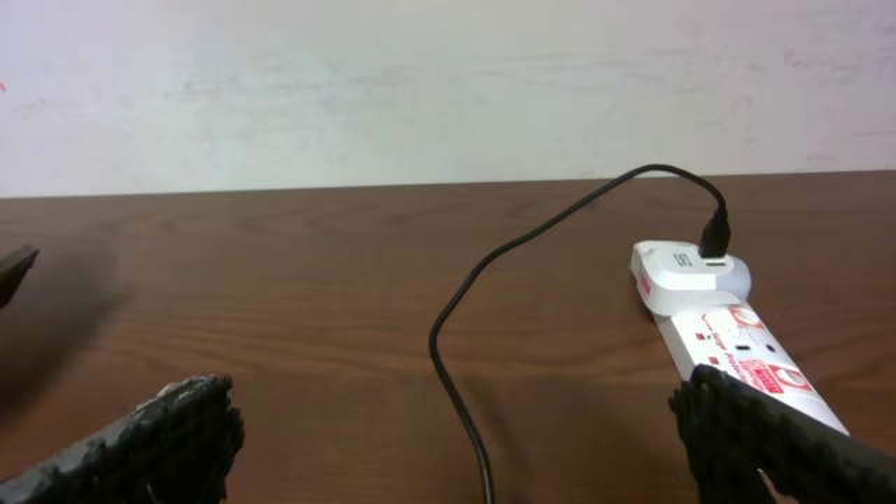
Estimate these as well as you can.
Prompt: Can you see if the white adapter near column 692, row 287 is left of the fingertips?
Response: No

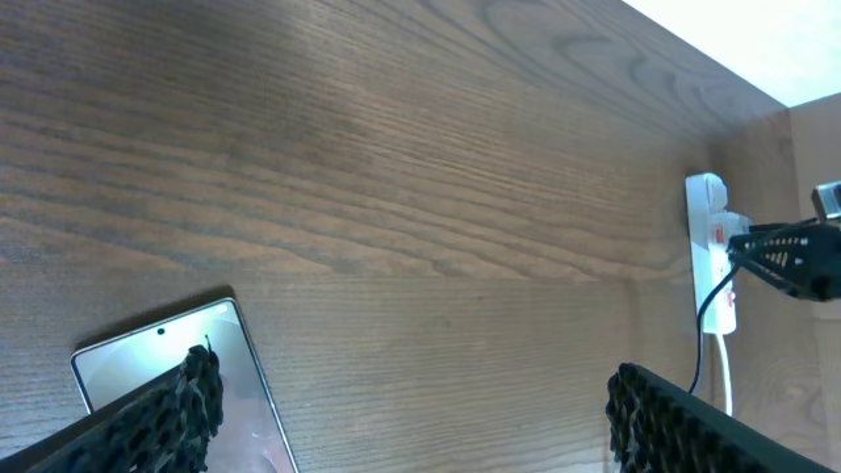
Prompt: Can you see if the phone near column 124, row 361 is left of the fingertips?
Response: Yes

